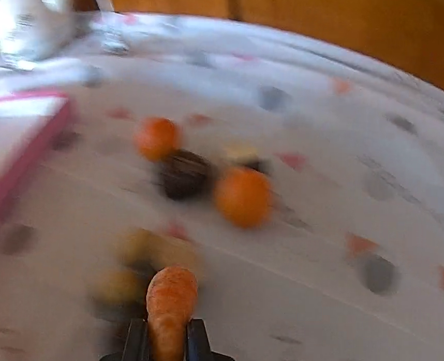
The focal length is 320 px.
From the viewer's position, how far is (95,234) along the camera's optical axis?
0.22 m

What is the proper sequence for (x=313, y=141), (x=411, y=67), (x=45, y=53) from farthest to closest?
(x=45, y=53), (x=411, y=67), (x=313, y=141)

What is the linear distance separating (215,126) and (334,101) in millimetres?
127

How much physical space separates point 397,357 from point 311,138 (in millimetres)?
204

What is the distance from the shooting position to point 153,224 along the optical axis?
23.0 cm

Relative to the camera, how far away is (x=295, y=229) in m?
0.23

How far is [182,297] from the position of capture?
0.12 metres

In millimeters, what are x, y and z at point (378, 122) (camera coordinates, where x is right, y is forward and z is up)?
(159, 294, 64)

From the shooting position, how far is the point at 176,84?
0.35 meters

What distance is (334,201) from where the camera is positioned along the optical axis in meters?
0.25

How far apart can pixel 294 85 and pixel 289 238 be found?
0.585 feet

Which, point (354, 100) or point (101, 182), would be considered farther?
point (354, 100)

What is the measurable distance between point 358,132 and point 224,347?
23.7 cm

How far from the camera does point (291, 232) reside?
0.23m

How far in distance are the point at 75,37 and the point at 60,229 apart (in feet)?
1.46

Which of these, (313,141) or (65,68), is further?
(65,68)

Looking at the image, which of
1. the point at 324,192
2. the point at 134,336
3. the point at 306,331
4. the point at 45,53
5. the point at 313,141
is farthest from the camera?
the point at 45,53

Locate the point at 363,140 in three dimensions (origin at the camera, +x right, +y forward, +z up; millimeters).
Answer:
(141, 294, 44)

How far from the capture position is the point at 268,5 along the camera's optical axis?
403mm

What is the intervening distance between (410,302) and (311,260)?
83mm

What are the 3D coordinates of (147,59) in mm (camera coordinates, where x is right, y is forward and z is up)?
(-83, 362, 150)

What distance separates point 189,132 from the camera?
30.4cm

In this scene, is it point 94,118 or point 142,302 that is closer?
point 142,302
